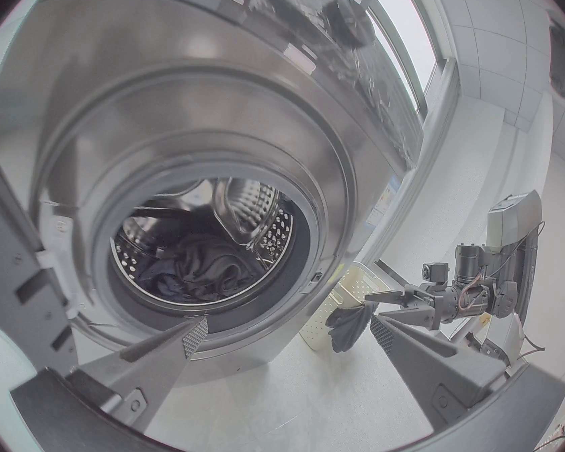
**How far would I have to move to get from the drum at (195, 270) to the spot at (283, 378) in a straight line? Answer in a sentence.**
Taking depth into account, the drum at (195, 270) and the spot at (283, 378) are 20.7 in apart.

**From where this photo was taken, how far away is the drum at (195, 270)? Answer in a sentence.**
The range from the camera to the drum at (195, 270) is 13.3 in.

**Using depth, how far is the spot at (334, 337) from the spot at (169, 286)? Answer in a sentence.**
The actual distance between the spot at (334, 337) and the spot at (169, 286) is close to 21.8 in.

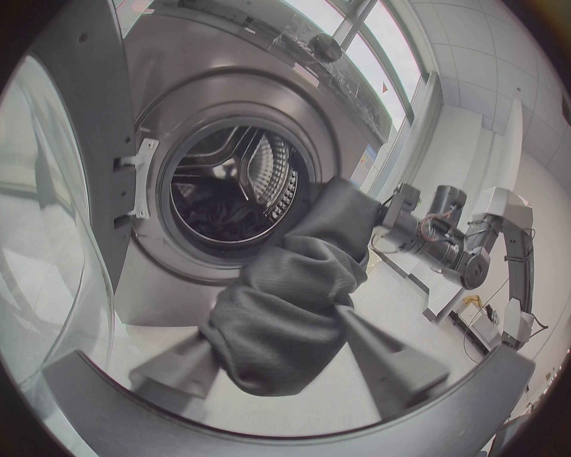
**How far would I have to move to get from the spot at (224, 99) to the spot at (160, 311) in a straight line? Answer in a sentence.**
Taking depth into account, the spot at (224, 99) and the spot at (160, 311) are 19.8 in apart.

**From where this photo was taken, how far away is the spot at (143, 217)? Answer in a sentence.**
The range from the camera to the spot at (143, 217) is 8.0 in.

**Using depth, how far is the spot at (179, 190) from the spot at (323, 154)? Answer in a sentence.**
The actual distance between the spot at (179, 190) and the spot at (323, 154) is close to 18.3 in.

